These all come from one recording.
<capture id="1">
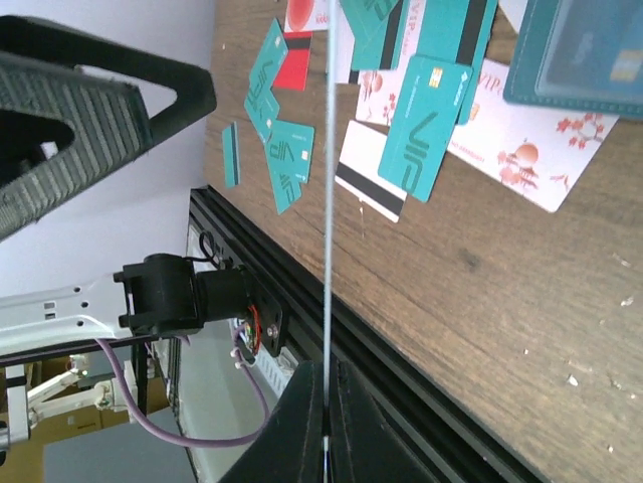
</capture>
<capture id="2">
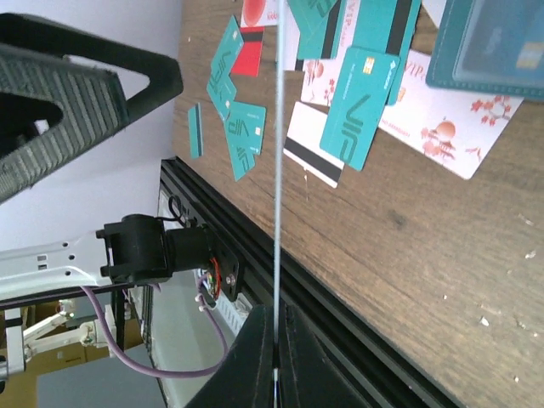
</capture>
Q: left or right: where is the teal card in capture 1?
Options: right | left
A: right
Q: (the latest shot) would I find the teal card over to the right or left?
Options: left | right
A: right
